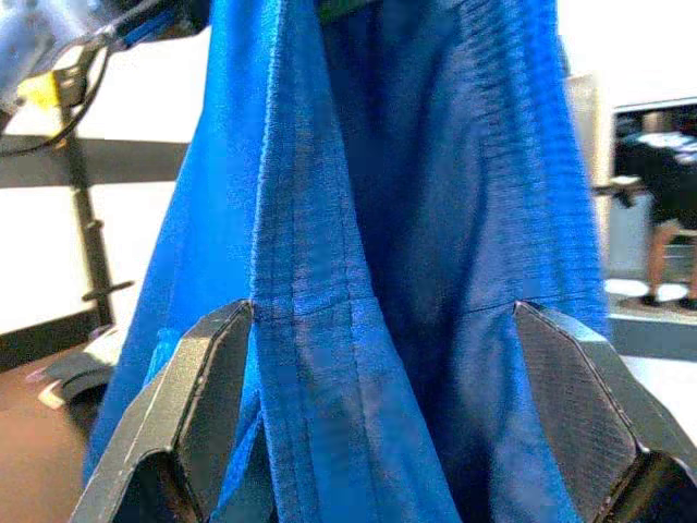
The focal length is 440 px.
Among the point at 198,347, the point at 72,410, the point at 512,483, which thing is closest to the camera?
the point at 198,347

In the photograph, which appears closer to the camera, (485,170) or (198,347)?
(198,347)

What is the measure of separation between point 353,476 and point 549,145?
95mm

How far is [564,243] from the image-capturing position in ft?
0.366

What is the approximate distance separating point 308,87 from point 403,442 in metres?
0.094

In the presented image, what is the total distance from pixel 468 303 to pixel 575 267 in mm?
29

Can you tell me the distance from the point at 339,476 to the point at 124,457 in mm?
57

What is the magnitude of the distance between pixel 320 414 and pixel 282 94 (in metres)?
0.082

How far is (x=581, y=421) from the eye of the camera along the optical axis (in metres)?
0.080

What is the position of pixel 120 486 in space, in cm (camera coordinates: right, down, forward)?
(-3.2, 3.2, 6.0)

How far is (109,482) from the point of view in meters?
0.061

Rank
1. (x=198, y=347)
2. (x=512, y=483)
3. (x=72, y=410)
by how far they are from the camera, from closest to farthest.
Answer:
(x=198, y=347), (x=512, y=483), (x=72, y=410)

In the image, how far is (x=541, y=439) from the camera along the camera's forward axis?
0.351 feet

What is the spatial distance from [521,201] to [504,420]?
5.8 cm

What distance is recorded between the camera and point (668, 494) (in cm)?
6.4

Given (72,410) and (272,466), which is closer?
(272,466)

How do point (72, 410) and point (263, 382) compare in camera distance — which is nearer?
point (263, 382)

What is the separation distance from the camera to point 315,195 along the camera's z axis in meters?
0.116

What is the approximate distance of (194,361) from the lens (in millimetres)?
80

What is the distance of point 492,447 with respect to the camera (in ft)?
0.395

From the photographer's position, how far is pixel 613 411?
7.1 centimetres

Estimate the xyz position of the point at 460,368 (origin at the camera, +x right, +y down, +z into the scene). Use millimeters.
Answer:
(32, 32, 125)

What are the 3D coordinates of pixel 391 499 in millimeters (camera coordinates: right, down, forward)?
(10, 59, 105)
